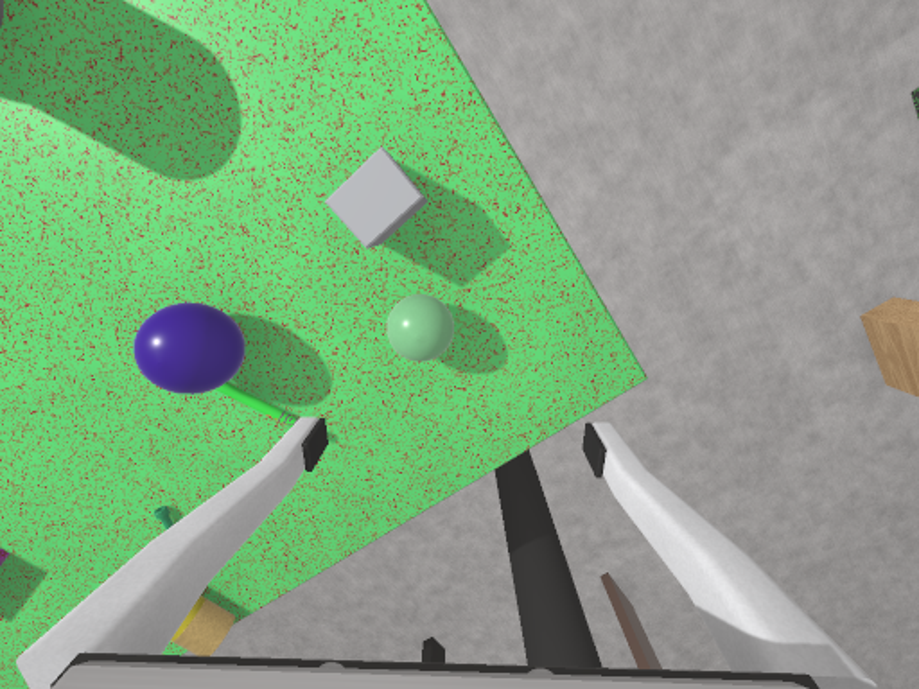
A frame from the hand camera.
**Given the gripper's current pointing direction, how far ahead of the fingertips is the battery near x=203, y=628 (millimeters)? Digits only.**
78

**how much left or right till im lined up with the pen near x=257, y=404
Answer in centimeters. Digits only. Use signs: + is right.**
-14.4

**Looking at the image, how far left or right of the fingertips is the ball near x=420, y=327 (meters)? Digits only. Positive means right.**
-0.022

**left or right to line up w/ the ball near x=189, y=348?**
left

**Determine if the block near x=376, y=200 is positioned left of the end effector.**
yes

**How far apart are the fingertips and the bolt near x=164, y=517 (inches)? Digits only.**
11.5

